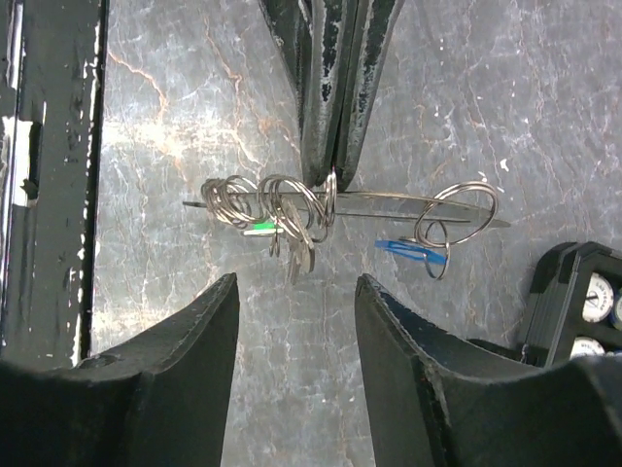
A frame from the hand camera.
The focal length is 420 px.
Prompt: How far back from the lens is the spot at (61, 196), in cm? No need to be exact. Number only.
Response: 34

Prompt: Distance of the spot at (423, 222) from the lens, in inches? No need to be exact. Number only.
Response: 14

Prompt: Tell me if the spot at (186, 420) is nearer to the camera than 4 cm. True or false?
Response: False.

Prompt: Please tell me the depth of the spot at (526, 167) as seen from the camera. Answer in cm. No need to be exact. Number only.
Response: 38

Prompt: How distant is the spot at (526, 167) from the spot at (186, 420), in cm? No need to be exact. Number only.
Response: 38

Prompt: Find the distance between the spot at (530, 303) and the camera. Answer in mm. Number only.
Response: 353

